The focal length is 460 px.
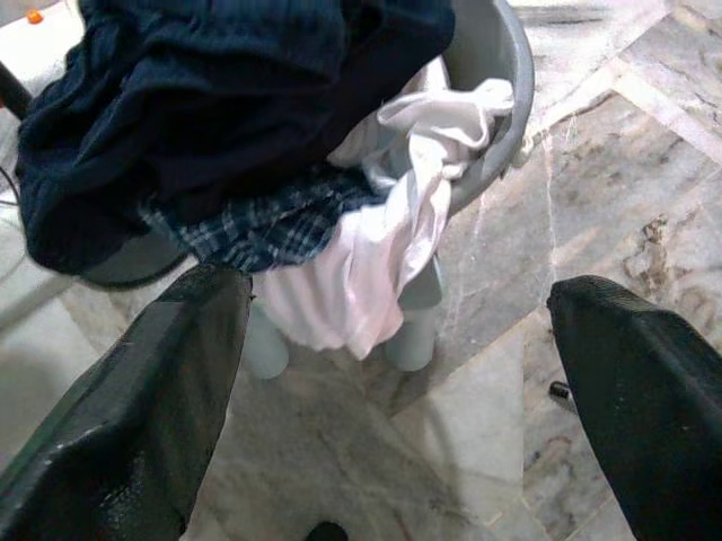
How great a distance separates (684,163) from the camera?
99.1 cm

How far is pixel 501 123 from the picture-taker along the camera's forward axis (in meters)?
0.305

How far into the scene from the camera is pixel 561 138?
1.020 metres

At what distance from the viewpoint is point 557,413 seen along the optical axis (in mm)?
785

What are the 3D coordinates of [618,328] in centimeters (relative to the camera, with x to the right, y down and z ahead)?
(4.3, 1.0, 7.5)

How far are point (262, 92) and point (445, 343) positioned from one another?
680 millimetres

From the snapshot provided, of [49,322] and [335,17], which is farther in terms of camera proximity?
[49,322]

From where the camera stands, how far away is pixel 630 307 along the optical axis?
0.077 metres

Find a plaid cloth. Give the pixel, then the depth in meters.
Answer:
[261,220], 0.264 meters

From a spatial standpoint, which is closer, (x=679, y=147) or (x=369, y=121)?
(x=369, y=121)

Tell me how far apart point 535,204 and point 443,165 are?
734 millimetres

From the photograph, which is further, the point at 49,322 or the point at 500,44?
the point at 49,322

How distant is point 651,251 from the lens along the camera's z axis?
90.7cm

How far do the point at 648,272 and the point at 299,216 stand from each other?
2.828ft

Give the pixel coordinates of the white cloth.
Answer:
(396, 249)

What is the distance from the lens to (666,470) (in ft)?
0.214

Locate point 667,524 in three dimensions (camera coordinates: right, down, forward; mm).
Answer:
(44, 37, 66)

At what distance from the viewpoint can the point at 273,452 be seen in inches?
30.28

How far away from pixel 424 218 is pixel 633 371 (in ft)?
0.684
